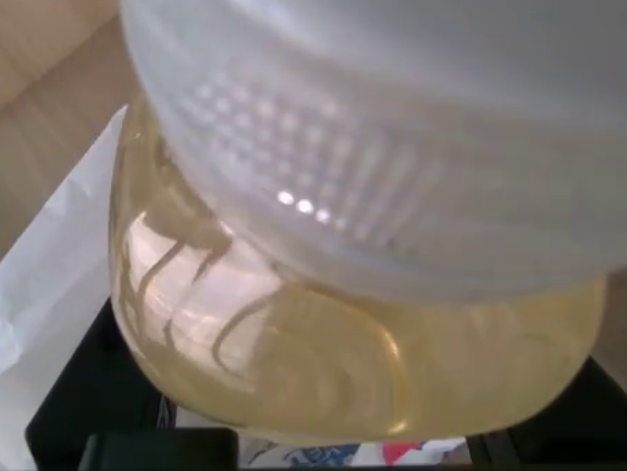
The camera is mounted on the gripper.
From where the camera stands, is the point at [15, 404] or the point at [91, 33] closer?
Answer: The point at [15, 404]
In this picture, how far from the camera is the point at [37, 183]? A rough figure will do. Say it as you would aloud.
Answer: Four hundred forty-three millimetres
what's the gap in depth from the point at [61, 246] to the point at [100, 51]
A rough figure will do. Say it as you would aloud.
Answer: Three hundred forty-seven millimetres
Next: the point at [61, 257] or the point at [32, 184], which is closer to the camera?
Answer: The point at [61, 257]
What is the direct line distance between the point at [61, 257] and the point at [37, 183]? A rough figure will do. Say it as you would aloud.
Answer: Two hundred seventy-one millimetres
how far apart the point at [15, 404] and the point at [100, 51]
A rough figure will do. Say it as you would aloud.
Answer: Four hundred ninety-six millimetres
